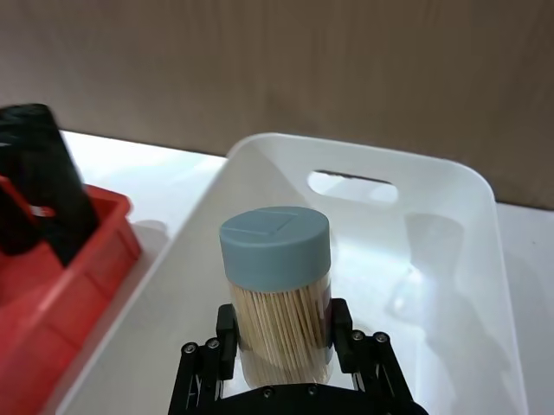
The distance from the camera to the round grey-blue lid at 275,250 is 12.9 centimetres.
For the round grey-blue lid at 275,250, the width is 4.4 centimetres.
